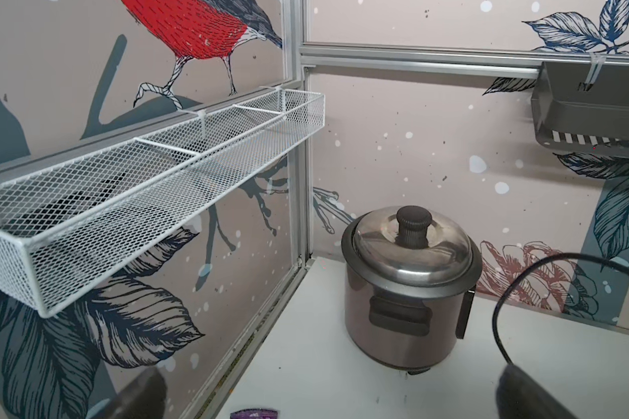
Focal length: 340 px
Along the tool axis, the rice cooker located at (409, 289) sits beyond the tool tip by 270 millimeters.
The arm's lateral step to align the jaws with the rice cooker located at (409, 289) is 105 millimeters right.
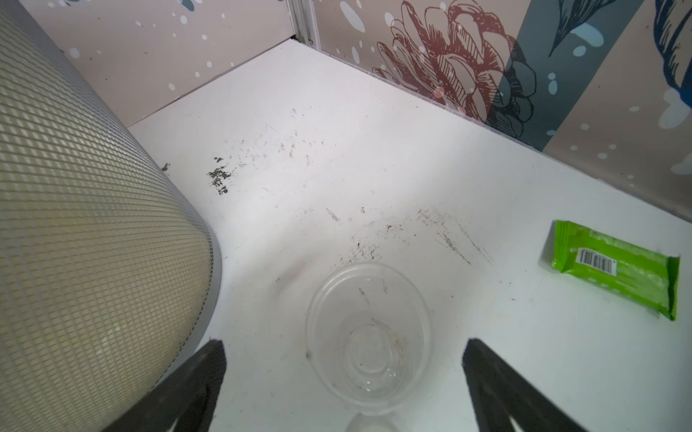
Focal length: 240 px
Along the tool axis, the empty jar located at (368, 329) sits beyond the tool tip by 80 millimeters.
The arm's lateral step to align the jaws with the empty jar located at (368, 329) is 20 millimeters right.
